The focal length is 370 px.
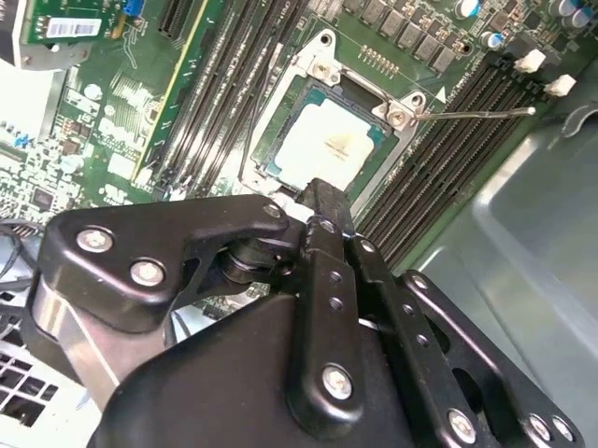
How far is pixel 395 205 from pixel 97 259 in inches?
7.16

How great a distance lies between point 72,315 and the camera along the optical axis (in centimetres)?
6.5

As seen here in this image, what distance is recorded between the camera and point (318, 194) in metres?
0.151

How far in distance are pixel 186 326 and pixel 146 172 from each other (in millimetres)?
134

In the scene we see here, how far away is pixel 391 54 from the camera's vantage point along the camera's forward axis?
18.4cm

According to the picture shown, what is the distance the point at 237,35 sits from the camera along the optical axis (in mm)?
180

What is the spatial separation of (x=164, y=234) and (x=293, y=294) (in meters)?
0.034

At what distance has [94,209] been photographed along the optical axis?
0.076m

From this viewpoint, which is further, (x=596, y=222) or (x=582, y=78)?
(x=582, y=78)

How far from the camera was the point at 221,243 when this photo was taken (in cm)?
9.7

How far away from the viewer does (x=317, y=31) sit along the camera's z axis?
0.180 meters

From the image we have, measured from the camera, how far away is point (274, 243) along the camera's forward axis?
0.109m

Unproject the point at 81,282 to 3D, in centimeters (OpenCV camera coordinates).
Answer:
(-3.8, 1.1, 6.4)

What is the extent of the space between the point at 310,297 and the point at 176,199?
0.144m

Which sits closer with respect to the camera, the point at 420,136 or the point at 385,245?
the point at 420,136

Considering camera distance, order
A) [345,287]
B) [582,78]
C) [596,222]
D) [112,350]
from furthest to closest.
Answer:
[582,78] → [596,222] → [345,287] → [112,350]

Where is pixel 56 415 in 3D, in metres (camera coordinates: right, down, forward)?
(-0.146, 0.117, 0.221)

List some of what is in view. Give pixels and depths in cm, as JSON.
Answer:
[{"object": "thin socket lever", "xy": [476, 113], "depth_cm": 19.3}, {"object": "cpu", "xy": [327, 145], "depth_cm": 19.8}]
